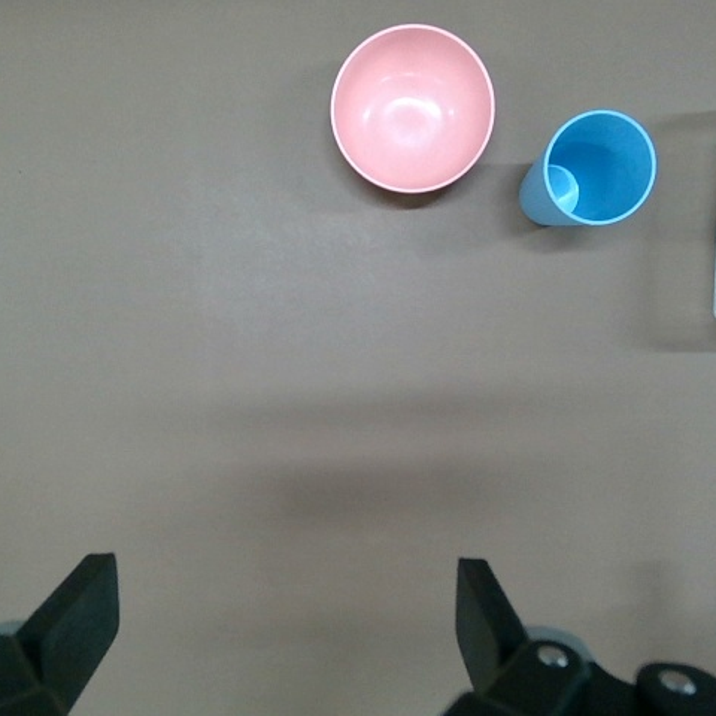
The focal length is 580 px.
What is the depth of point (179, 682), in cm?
58.2
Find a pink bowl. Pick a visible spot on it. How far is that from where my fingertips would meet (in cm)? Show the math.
Where the fingertips would meet: at (292, 570), depth ≈ 16.4 cm
Pink bowl: at (410, 103), depth ≈ 51.1 cm
Ahead = object depth - fingertip depth = 51.1 - 16.4 = 34.7 cm
Right of the fingertips ≈ 8.2 cm
Down from the fingertips ≈ -28.8 cm
Distance = sqrt(ahead^2 + right^2 + down^2) = sqrt(34.7^2 + 8.2^2 + (-28.8)^2) = 45.8 cm
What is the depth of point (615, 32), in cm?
51.6
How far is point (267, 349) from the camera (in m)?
0.548
